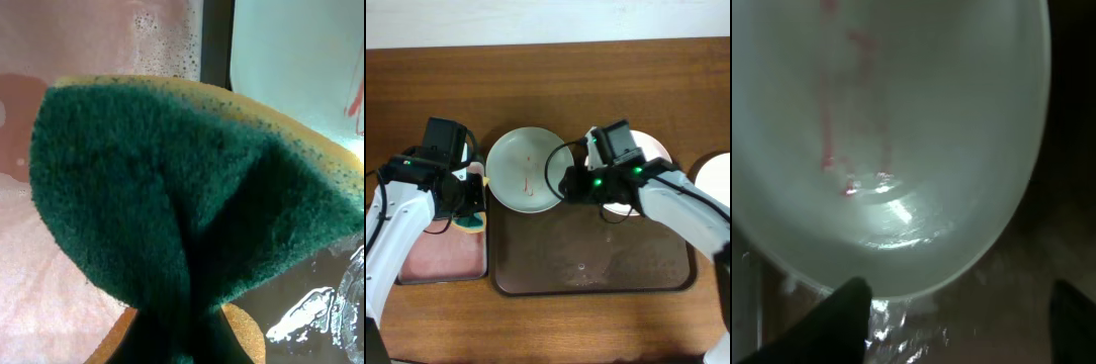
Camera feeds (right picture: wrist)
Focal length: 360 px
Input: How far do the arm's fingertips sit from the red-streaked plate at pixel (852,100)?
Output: The red-streaked plate at pixel (852,100) is 11.5cm away.
